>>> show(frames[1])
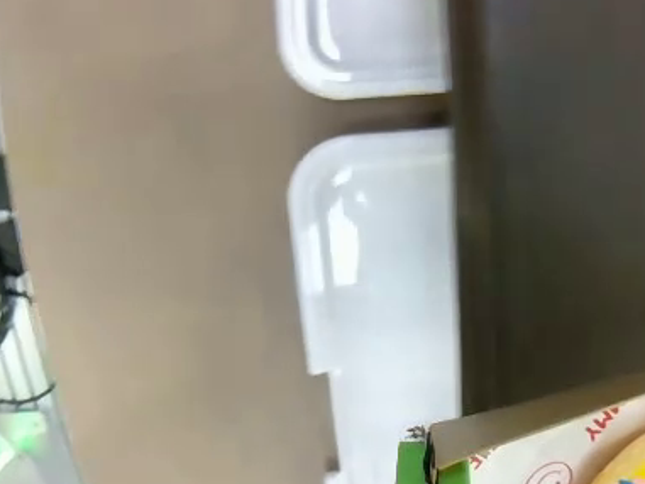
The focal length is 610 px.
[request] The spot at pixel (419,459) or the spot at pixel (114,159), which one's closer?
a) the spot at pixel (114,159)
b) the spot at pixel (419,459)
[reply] b
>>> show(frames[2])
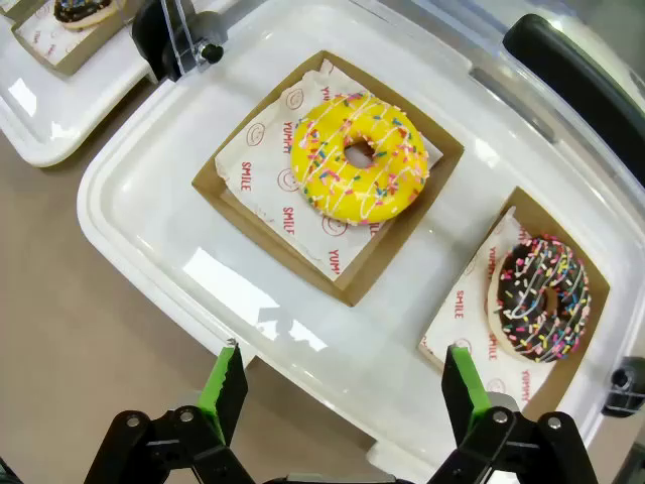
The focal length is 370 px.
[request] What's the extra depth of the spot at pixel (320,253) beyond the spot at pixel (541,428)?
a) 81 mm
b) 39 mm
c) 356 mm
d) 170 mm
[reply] d
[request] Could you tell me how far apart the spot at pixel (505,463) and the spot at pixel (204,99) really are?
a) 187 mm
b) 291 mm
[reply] b
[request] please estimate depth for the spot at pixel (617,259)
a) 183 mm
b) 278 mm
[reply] b
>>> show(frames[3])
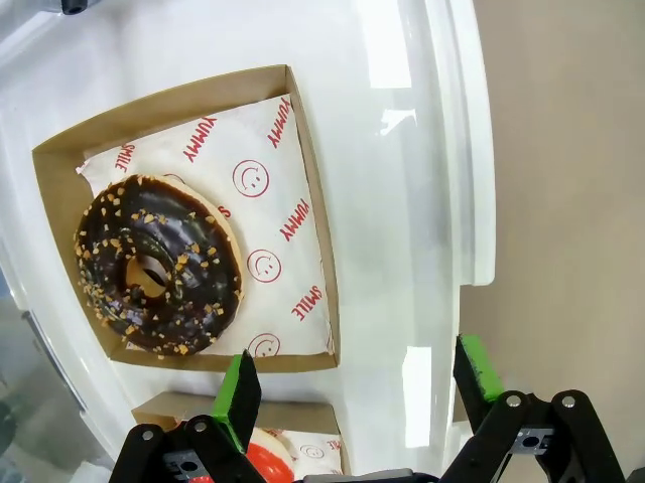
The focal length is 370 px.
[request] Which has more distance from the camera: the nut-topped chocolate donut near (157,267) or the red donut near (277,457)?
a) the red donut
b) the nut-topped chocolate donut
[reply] a
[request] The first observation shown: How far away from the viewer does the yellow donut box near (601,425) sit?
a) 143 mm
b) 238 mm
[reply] a
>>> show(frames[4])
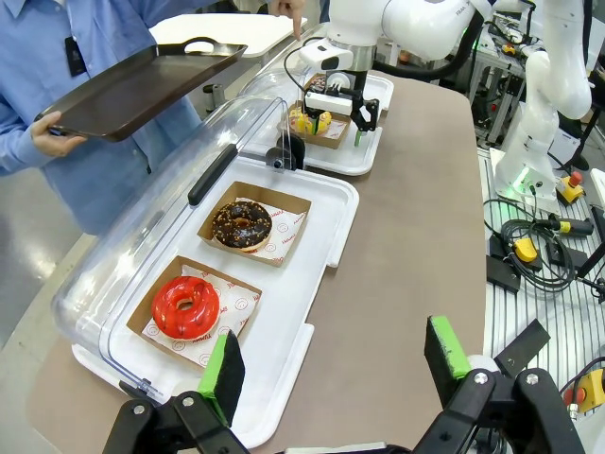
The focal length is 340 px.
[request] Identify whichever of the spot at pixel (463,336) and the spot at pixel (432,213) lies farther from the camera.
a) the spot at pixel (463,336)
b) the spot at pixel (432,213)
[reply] b
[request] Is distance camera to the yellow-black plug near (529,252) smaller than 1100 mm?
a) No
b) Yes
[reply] b
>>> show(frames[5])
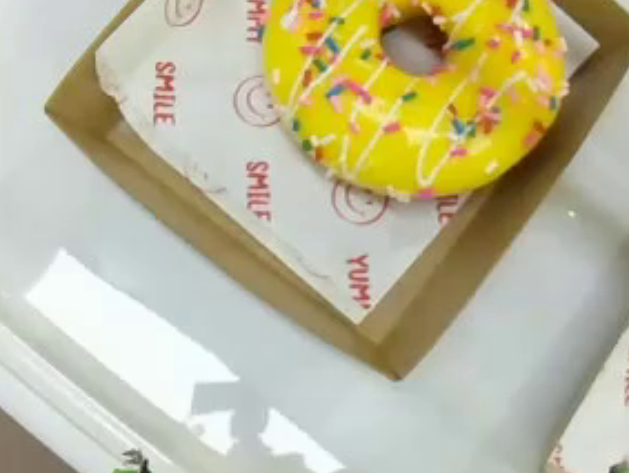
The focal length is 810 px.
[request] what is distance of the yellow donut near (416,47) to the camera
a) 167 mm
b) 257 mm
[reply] b
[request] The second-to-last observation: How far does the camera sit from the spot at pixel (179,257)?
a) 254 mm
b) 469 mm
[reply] b
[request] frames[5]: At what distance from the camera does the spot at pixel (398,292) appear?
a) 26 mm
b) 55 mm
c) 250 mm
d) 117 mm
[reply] c
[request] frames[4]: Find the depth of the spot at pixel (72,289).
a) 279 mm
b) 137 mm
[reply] a
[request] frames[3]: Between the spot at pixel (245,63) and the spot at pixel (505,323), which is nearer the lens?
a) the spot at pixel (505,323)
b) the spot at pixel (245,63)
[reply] b
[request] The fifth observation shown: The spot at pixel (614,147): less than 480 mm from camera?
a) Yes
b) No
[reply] a
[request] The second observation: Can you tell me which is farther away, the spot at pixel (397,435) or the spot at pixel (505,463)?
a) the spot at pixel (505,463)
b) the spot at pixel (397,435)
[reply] b
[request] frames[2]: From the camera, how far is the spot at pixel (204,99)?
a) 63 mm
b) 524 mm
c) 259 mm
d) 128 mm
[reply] c
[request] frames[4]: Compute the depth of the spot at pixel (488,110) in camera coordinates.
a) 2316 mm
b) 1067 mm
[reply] a
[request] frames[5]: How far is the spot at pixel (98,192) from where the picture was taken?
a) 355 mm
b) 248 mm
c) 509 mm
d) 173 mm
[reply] b
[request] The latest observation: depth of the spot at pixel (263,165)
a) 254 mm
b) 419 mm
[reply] a
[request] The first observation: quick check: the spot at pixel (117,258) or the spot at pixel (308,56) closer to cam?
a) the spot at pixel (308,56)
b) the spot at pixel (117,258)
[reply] a
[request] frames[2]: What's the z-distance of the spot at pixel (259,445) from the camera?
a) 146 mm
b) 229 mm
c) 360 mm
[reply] b
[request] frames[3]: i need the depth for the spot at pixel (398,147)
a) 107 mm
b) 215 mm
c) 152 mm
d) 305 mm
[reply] c
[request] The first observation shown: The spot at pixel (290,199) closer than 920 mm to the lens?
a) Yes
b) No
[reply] a
